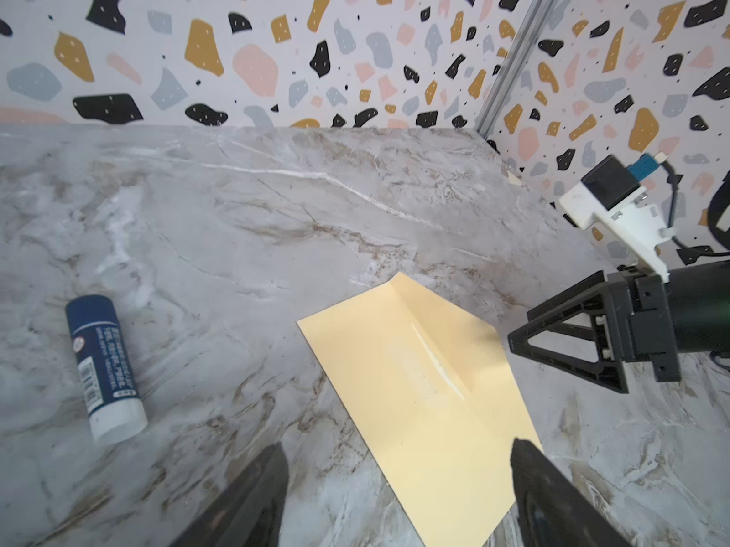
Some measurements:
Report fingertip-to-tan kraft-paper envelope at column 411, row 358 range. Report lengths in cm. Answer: From the end effector fingertips to the tan kraft-paper envelope at column 411, row 358 it is 20.5cm.
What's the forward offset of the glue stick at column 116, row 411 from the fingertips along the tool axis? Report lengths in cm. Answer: The forward offset of the glue stick at column 116, row 411 from the gripper's fingertips along the tool axis is 7.5cm.
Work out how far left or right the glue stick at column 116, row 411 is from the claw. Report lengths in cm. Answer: Lining my fingers up with the glue stick at column 116, row 411 takes a sideways move of 17.1cm to the left.
